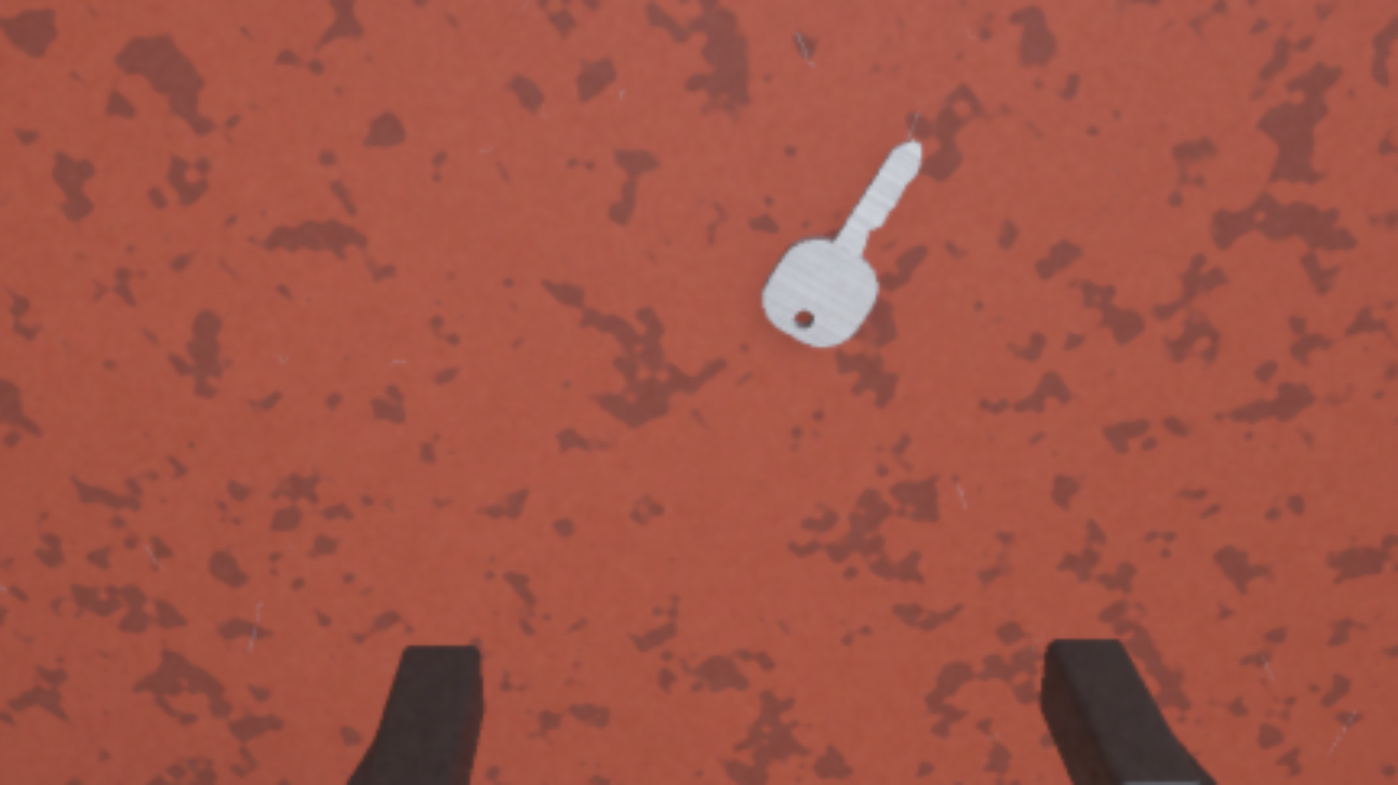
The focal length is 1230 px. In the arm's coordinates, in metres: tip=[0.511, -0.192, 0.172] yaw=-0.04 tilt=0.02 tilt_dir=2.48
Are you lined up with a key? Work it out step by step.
Key: pixel (838, 261)
Going straight down, the gripper lands at: (727, 312)
Offset right in the picture ≈ 0.021 m
Offset up in the picture ≈ 0.012 m
Picture right, in the arm's axes = (cos(yaw), sin(yaw)) = (cos(-0.04), sin(-0.04)) = (0.999, -0.040)
Picture up, in the arm's axes = (-sin(yaw), cos(yaw)) = (0.040, 0.999)
Move = offset right × picture right + offset up × picture up = 0.021 × (0.999, -0.040) + 0.012 × (0.040, 0.999) = (0.021, 0.011) m
New position = tip + move = (0.511, -0.192) + (0.021, 0.011) = (0.532, -0.181) m
Distance to move = √(0.021² + 0.011²) = 0.024 m
Lined up (within 0.02 m)? 0.024 ≥ 0.02, so no
